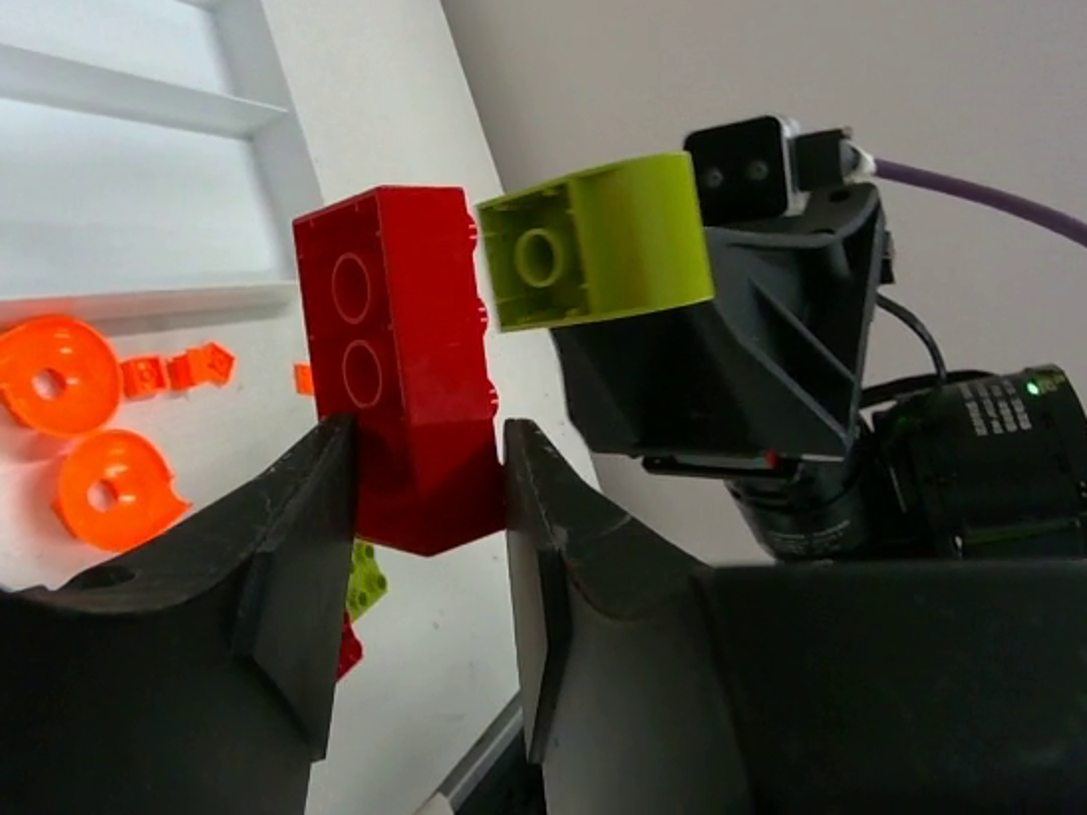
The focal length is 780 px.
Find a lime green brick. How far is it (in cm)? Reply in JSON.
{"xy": [603, 243], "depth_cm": 16.6}
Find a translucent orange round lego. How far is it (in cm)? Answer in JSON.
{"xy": [118, 472], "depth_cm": 30.1}
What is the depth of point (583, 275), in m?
0.175
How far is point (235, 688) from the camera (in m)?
0.073
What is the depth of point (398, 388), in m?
0.138
